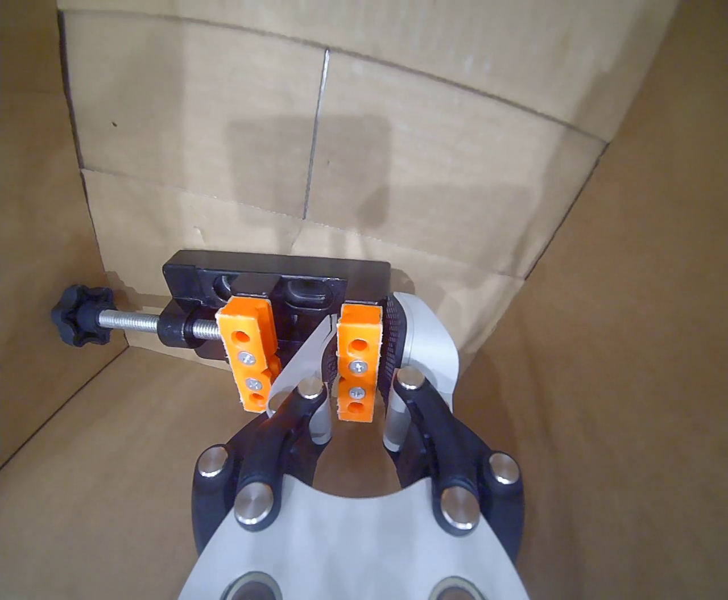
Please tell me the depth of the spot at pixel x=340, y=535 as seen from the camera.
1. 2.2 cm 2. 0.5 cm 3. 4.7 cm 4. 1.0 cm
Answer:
3
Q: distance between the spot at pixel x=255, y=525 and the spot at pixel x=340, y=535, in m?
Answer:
0.014 m
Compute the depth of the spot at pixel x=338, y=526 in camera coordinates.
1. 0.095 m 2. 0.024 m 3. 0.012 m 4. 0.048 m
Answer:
4
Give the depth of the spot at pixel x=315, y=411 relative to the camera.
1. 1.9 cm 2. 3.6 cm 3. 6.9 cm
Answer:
3
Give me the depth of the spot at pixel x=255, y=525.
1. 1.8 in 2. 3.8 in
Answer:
1
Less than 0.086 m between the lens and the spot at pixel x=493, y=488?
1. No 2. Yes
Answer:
2
